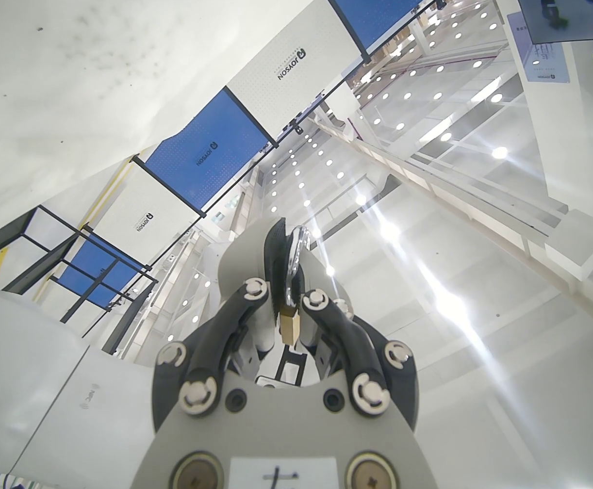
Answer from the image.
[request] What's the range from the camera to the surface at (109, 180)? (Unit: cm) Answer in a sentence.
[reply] The camera is separated from the surface at (109, 180) by 309.7 cm.
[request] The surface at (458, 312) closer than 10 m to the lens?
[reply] yes
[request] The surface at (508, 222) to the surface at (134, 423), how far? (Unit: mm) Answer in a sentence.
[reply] In the real scene, the surface at (508, 222) and the surface at (134, 423) are separated by 8156 mm, point to point.
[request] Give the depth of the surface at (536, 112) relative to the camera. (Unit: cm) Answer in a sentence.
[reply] Measured from the camera, the surface at (536, 112) is 276.6 cm away.
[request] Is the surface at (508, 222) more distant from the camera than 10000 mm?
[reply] no
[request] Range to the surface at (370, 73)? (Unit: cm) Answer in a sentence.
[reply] Looking through the camera, the surface at (370, 73) is about 1119.1 cm away.
